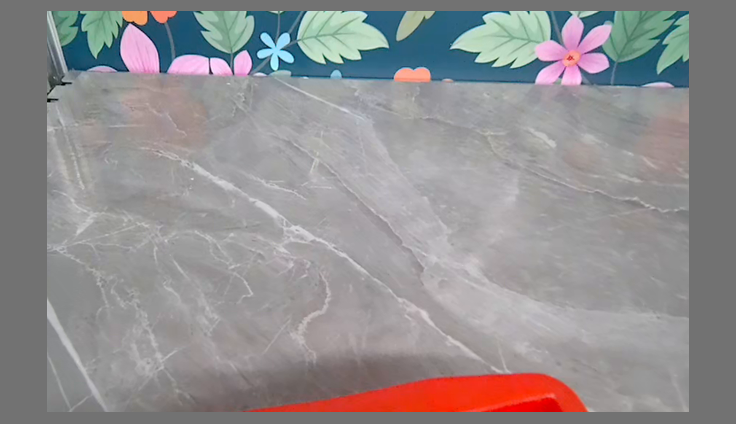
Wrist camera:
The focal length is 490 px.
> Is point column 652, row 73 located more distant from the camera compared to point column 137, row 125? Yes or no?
yes
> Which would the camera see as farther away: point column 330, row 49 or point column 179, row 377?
point column 330, row 49
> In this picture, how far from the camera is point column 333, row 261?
27 centimetres
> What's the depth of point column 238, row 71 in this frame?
46 centimetres
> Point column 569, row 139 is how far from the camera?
39 centimetres
